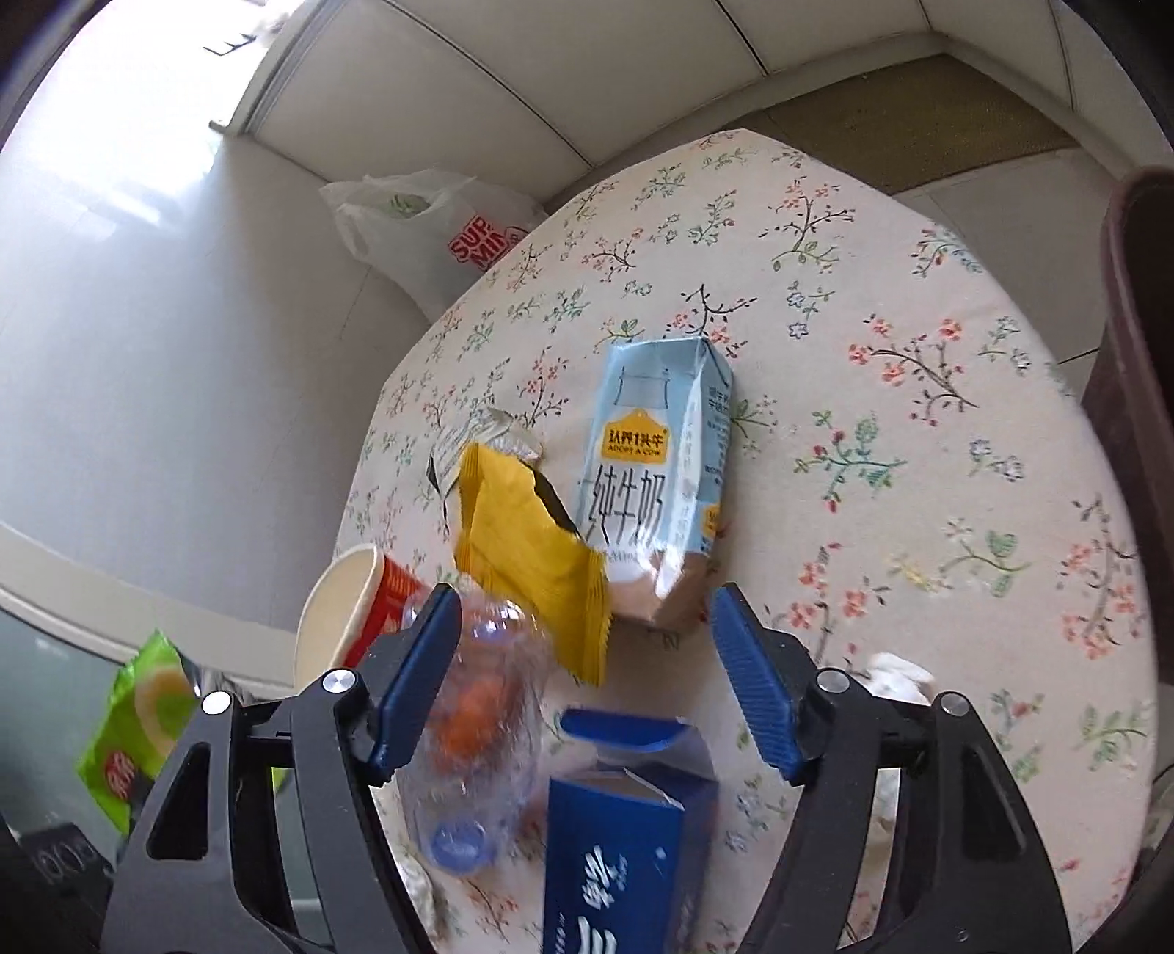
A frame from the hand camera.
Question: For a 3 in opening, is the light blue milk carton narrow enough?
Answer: yes

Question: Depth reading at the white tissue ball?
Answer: 4.6 in

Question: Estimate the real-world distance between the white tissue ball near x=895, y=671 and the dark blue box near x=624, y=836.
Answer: 4.2 in

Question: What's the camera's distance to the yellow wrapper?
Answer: 6.5 in

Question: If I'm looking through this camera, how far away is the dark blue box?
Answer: 4.6 in

